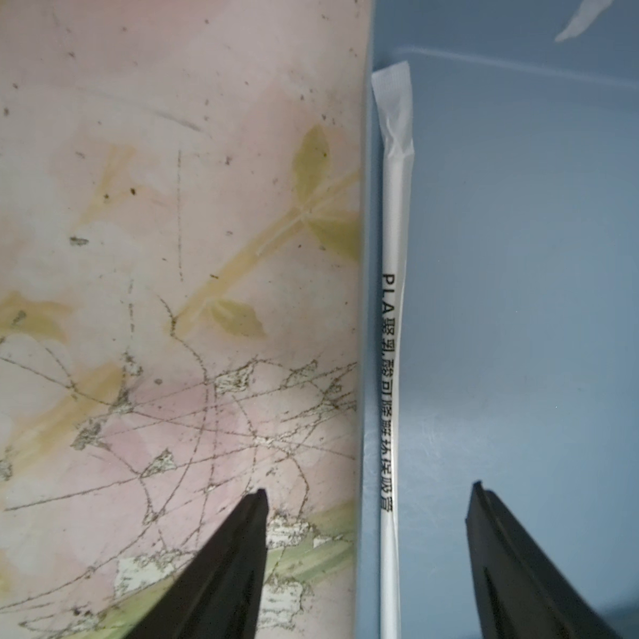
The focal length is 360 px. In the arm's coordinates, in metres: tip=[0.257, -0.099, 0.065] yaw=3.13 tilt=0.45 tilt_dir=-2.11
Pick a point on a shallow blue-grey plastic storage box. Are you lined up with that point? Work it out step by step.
Shallow blue-grey plastic storage box: pixel (630, 158)
Where the gripper would land: (341, 435)
Gap right in the picture ≈ 0.128 m
Gap up in the picture ≈ 0.107 m
Picture right, in the arm's axes = (cos(yaw), sin(yaw)) = (cos(3.13), sin(3.13)) = (-1.000, 0.012)
Picture up, in the arm's axes = (-sin(yaw), cos(yaw)) = (-0.012, -1.000)
Move = gap right · picture right + gap up · picture up = 0.128 · (-1.000, 0.012) + 0.107 · (-0.012, -1.000) = (-0.129, -0.105) m
Target = tip + move = (0.257, -0.099) + (-0.129, -0.105) = (0.128, -0.204) m
Length of the move = √((-0.129)² + (-0.105)²) = 0.166 m
Lined up (within 0.02 m)? 0.166 ≥ 0.02, so no
